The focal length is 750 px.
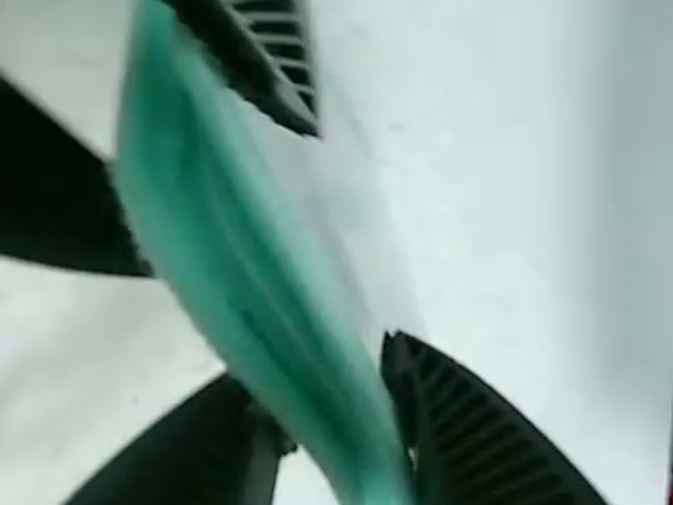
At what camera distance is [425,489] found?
9.6 centimetres

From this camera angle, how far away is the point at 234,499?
9.2 cm

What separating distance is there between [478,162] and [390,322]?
3.33 inches

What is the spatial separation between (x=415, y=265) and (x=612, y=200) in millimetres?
133

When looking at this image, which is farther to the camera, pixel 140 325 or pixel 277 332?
pixel 140 325

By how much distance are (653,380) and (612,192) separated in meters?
0.120

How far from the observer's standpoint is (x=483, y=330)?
359mm

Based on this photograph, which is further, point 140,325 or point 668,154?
point 668,154

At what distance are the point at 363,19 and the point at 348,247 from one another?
0.094 meters

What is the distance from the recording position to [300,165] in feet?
0.986

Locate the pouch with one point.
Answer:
[229,265]

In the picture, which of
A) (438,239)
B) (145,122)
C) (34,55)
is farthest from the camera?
(438,239)

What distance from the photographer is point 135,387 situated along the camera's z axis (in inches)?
11.63

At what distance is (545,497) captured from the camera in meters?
0.089

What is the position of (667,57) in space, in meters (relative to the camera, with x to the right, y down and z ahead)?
(0.185, -0.109, 0.404)

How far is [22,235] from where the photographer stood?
111 mm

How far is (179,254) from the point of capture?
0.376 ft

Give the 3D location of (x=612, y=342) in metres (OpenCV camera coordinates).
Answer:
(0.153, 0.050, 0.407)
